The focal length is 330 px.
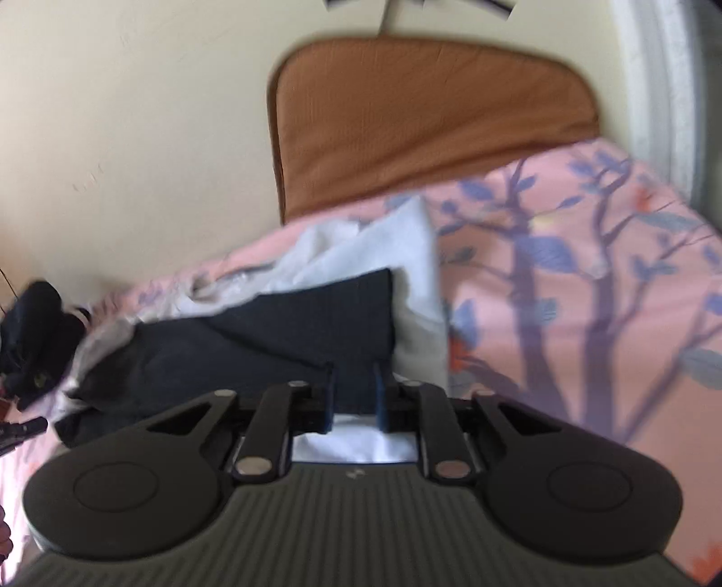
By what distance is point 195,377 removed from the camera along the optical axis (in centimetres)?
23.0

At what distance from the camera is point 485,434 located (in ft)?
0.228

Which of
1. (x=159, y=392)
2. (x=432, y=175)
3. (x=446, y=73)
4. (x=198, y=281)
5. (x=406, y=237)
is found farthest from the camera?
(x=198, y=281)

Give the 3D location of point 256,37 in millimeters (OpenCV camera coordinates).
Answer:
(-100, -268, 272)

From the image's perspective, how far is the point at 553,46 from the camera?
24.4 cm

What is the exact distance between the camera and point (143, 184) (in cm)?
38.9

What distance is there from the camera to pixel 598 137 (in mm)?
278

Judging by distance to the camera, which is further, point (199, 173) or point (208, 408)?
point (199, 173)

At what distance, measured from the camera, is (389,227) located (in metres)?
0.213

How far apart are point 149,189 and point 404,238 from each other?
385 mm

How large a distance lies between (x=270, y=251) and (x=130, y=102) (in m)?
0.282

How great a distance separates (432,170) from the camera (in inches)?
13.13

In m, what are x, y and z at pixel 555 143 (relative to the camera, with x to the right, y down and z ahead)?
(0.221, -0.158, 0.288)

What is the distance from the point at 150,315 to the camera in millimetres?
410

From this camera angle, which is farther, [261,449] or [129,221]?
[129,221]

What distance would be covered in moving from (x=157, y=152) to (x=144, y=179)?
0.049 m

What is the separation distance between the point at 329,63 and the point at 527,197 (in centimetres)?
22.8

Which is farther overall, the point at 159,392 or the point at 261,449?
the point at 159,392

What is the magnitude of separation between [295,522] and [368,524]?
0.037ft

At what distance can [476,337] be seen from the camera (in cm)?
17.1

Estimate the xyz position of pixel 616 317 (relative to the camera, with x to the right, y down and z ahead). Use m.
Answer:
(0.143, 0.015, 0.138)

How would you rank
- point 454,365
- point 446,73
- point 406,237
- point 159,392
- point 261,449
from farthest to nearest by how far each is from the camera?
point 446,73
point 159,392
point 406,237
point 454,365
point 261,449

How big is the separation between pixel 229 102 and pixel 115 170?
212mm
